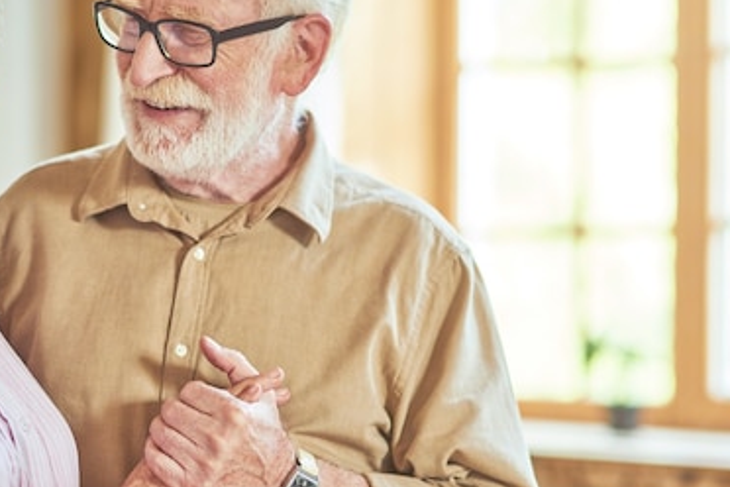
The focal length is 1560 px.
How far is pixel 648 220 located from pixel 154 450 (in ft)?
8.28

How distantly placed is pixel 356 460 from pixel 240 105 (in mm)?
458

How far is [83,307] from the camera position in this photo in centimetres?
191

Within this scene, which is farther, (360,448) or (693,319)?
(693,319)

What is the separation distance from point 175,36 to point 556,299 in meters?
2.38

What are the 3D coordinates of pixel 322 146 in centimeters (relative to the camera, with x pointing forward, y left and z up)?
(203, 6, 13)

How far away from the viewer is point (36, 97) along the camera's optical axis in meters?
4.23

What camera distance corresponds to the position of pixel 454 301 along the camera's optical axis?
193 cm

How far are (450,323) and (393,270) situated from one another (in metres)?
0.10

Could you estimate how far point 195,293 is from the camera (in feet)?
6.20

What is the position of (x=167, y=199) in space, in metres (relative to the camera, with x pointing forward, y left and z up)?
(1.94, 0.25, 0.06)

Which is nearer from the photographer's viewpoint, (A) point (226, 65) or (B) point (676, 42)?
(A) point (226, 65)

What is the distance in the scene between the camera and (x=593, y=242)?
160 inches

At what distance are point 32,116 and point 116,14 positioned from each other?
2.21 meters

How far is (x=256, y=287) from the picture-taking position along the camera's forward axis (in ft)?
6.24

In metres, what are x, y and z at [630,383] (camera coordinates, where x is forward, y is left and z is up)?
(3.86, -0.65, -0.35)

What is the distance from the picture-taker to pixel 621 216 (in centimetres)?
403

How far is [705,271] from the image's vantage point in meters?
3.85

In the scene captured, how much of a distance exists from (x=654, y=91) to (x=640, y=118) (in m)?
0.08

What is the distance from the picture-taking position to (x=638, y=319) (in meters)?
3.99
